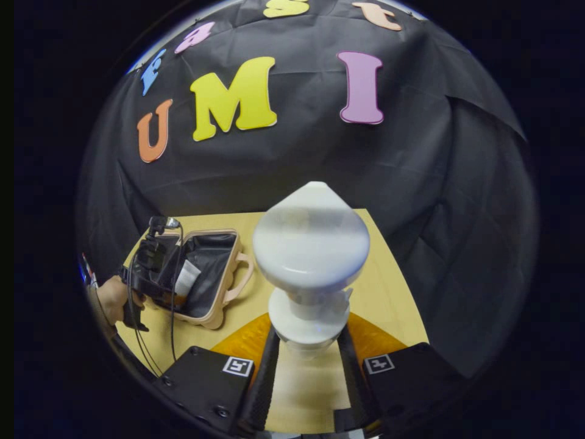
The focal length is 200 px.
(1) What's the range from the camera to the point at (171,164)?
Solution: 0.738 metres.
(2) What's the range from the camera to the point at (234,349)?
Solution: 0.081 metres.
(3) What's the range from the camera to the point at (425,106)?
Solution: 0.558 metres.
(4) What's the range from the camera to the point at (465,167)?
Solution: 0.597 metres.
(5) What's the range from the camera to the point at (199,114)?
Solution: 0.615 metres.
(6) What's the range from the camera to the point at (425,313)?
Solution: 0.900 metres.
